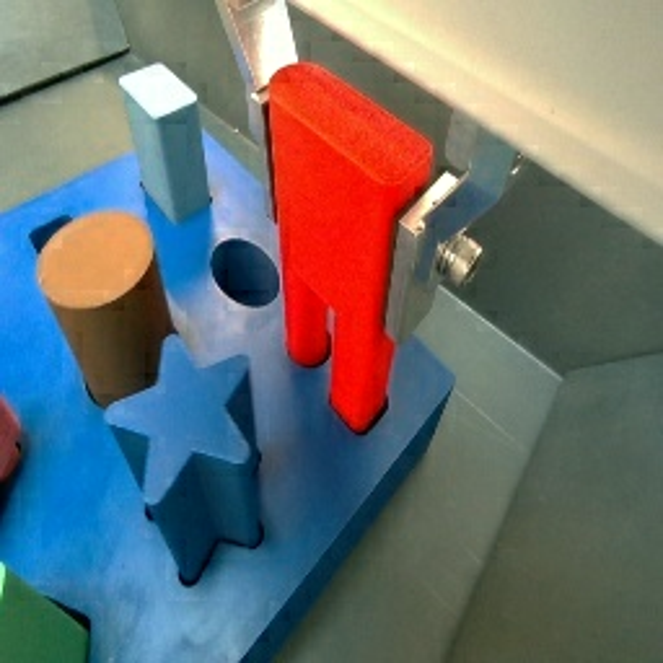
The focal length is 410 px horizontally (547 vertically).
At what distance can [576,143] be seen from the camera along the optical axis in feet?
0.217

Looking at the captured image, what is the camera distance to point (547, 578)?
0.172 meters

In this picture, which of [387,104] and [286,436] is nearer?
[286,436]

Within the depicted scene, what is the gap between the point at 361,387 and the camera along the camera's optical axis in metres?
0.154

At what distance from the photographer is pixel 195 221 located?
0.782ft

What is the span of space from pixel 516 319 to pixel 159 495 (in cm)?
24.1

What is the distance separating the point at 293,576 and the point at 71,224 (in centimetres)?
13.2

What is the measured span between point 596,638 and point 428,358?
103 millimetres

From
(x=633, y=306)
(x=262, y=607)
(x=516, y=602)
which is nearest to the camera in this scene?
(x=262, y=607)

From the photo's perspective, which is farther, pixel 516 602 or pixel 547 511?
pixel 547 511

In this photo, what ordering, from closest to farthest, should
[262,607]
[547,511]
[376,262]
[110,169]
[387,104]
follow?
[376,262] → [262,607] → [547,511] → [110,169] → [387,104]

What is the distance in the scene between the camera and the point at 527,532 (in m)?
0.193

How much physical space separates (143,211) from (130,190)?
0.062 ft

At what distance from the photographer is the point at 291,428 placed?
0.176m

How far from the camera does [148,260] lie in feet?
0.490

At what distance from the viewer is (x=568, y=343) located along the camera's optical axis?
25.4 centimetres

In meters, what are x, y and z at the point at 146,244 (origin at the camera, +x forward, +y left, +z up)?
(0.153, 0.067, 0.025)

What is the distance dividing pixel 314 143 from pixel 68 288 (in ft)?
0.313

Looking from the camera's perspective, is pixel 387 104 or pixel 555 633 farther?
pixel 387 104

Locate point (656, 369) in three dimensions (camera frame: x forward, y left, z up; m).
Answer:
(0.216, -0.179, -0.015)

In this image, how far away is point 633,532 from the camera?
0.538 feet

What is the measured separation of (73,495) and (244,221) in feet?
0.456

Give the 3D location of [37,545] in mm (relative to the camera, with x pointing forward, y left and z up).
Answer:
(145, 104, -58)
